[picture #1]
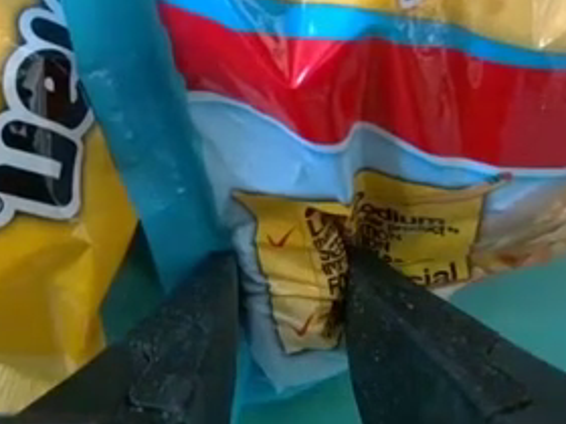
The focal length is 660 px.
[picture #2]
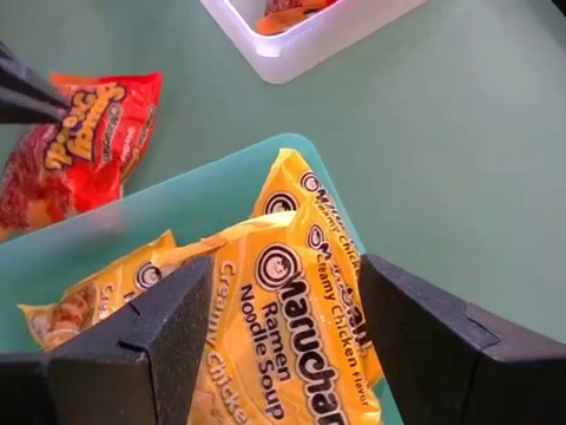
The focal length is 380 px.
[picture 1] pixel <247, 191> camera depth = 8.9 cm
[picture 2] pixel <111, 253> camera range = 28.5 cm
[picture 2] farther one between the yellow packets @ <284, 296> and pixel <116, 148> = Pixel <116, 148>
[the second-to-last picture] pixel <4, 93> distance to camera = 7.8 cm
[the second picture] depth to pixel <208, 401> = 19.5 cm
